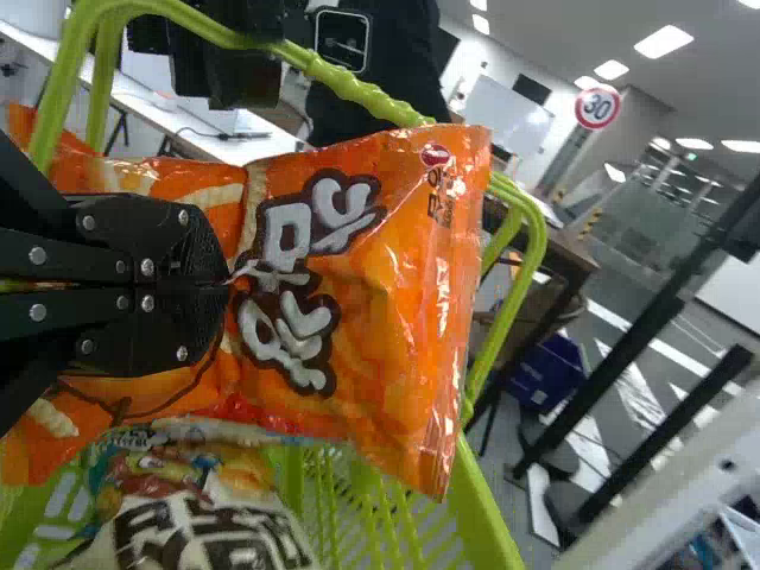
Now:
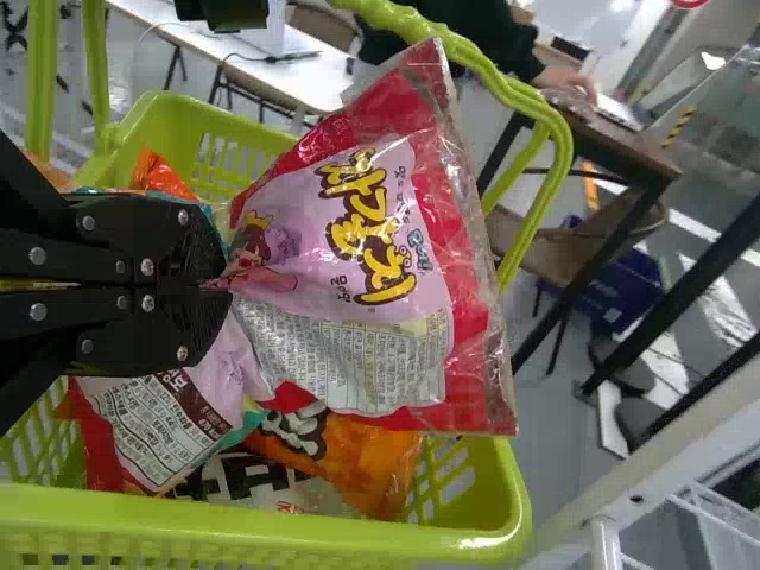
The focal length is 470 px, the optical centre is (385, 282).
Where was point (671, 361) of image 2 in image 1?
[593, 444]
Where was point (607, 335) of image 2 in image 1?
[535, 418]
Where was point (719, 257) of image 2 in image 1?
[630, 345]
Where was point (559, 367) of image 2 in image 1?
[490, 450]
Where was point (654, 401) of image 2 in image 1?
[580, 485]
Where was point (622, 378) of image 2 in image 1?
[550, 461]
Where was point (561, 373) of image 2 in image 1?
[492, 456]
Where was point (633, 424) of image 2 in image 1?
[561, 508]
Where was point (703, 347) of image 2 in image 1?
[621, 430]
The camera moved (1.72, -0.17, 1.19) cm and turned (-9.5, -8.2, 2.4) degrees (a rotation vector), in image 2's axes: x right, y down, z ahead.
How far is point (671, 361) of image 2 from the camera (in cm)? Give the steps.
Match in image 1: (593, 444)
Lens distortion: small
With the camera's turn undone = (593, 444) rotated by (9.5, 8.2, -2.4) degrees = (674, 359)
Disparity in x = 674 - 671 = 3 px, too small to triangulate
Depth by eye ≈ 234.4 cm
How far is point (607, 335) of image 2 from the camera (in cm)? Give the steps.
Match in image 1: (535, 418)
Lens distortion: small
With the camera's turn undone = (535, 418) rotated by (9.5, 8.2, -2.4) degrees = (611, 334)
Disparity in x = 611 - 607 = 4 px, too small to triangulate
Depth by eye ≈ 226.0 cm
